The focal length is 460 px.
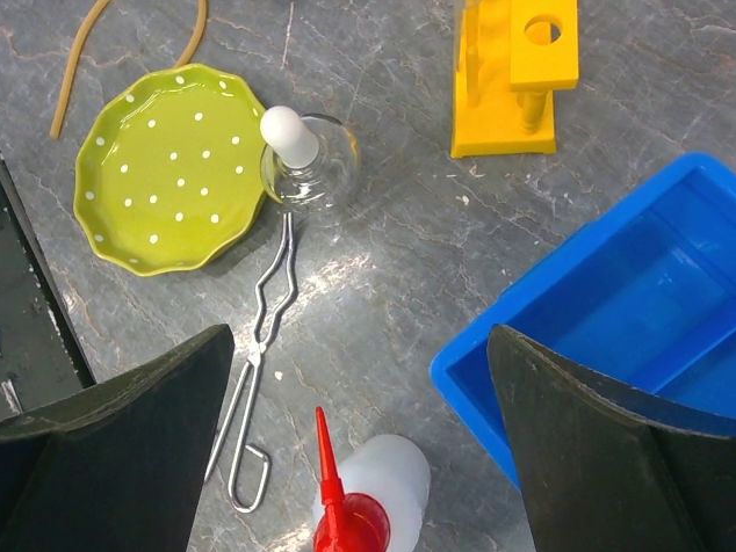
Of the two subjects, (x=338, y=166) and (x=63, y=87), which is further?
(x=63, y=87)

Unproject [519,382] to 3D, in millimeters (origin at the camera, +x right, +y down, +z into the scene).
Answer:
(40, 28, 121)

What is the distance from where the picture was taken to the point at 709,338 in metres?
0.263

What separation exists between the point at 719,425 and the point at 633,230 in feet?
0.961

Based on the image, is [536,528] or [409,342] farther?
[409,342]

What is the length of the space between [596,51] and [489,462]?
327mm

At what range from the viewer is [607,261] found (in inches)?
12.73

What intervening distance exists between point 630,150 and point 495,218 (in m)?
0.112

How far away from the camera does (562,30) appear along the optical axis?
0.271 metres

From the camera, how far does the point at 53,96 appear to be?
1.523 feet

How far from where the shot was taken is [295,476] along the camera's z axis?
1.134ft

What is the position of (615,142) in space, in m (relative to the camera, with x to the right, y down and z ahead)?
(0.188, -0.102, 0.343)

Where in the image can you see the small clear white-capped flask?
(307, 161)

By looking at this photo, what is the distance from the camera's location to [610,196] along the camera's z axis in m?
0.337

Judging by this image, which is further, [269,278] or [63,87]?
[63,87]

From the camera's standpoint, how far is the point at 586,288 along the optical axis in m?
0.323

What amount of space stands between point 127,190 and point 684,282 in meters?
0.458

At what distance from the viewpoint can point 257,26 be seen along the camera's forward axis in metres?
0.428
